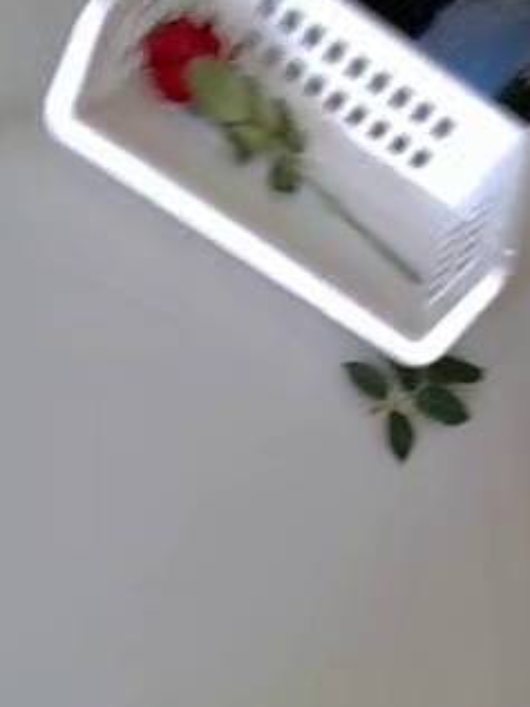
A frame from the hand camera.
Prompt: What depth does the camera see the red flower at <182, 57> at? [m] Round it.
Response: 0.76 m

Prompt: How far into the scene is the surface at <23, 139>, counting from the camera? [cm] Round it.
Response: 70 cm

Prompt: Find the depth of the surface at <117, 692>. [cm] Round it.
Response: 48 cm

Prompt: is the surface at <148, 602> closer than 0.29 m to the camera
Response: No

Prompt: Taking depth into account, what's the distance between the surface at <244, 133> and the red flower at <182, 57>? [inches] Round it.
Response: 3 in

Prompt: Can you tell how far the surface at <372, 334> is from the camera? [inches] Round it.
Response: 28 in

